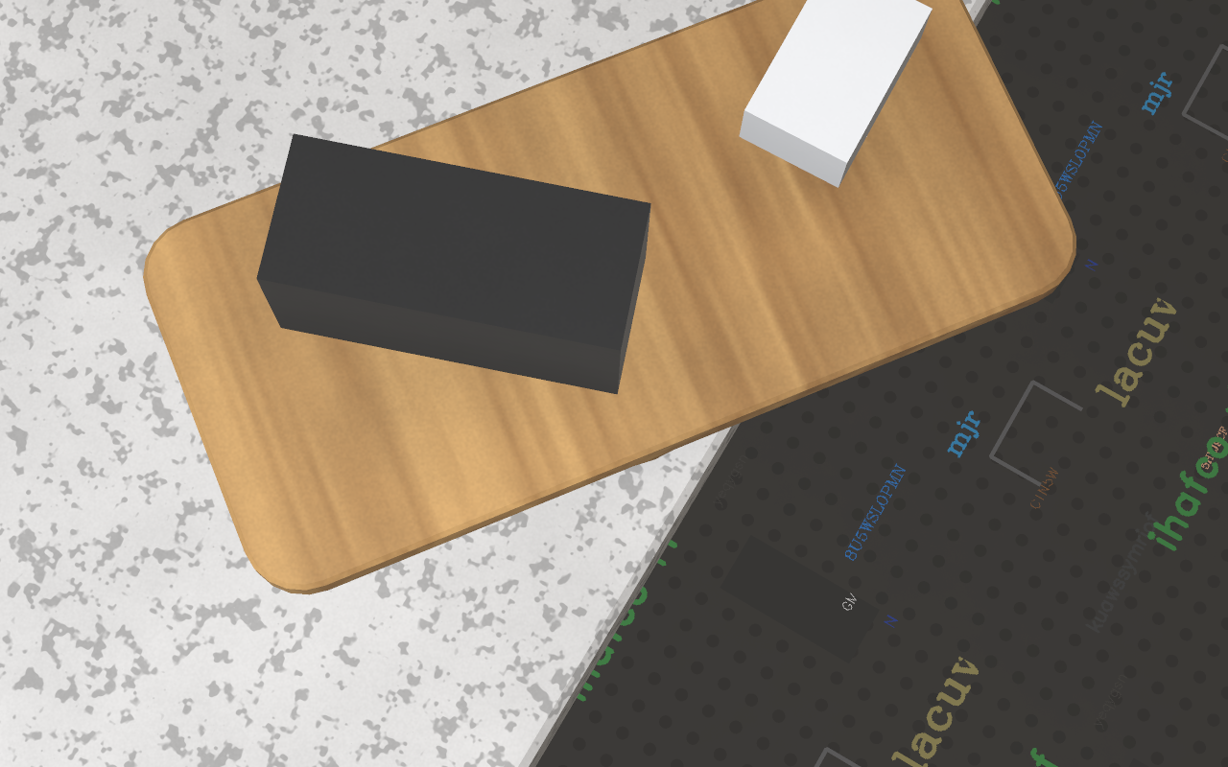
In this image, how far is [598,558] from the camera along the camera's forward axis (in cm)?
50.8

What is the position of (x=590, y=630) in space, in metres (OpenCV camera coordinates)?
(-0.006, 0.058, 0.504)

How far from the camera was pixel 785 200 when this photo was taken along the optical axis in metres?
0.45

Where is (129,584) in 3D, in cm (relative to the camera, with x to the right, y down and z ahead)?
(-11.5, 4.8, 50.5)

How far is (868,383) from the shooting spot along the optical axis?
52.30 inches

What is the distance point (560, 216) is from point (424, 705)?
0.470ft

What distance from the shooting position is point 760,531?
130.4cm

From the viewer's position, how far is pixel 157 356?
1.701 feet

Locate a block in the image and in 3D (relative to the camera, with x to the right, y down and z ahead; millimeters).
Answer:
(832,81), at (45, -62, 439)

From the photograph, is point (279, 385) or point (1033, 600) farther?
point (1033, 600)

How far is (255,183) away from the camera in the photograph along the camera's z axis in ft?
1.74

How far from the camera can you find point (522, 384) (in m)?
0.44

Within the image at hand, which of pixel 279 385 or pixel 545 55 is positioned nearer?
pixel 279 385

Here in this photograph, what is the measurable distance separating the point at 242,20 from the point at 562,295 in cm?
17.6

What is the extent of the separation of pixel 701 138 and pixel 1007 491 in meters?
0.90

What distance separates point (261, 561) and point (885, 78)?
161 mm

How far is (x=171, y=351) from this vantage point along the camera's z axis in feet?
1.44

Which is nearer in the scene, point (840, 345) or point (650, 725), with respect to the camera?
point (840, 345)
